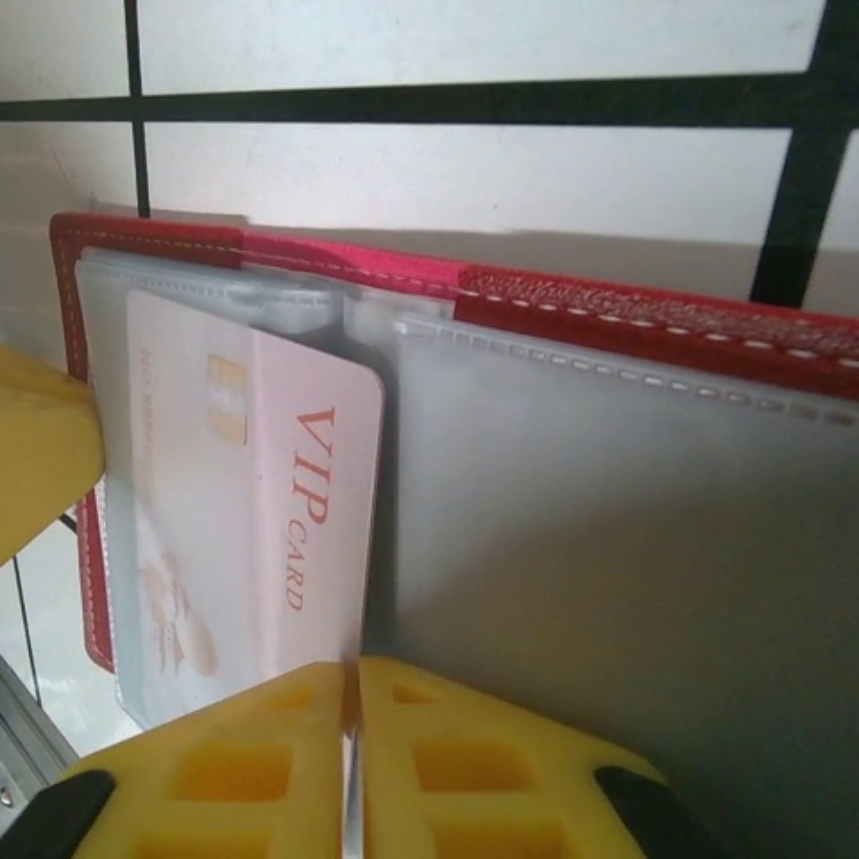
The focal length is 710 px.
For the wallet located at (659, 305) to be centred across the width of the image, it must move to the left.
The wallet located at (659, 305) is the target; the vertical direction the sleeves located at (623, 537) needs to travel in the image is up.
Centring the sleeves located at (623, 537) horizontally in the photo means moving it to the left.
